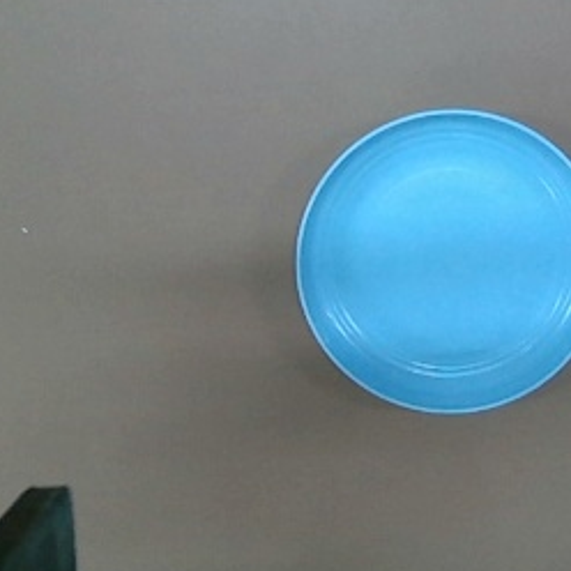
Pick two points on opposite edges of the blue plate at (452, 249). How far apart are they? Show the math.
Real size: about 19.4 cm
Edges: (452, 111), (452, 410)
Size in the image = 410 - 111 = 299 px
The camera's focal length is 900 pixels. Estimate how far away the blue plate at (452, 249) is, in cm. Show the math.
Distance = focal length * real size / size in the image = 900 * 19.4 / 299 = 58.4 cm
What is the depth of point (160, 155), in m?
0.580
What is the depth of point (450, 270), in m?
0.584
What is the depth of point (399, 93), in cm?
57.6
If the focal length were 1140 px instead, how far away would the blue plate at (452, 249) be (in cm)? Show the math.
Distance = focal length * real size / size in the image = 1140 * 19.4 / 299 = 74.0 cm
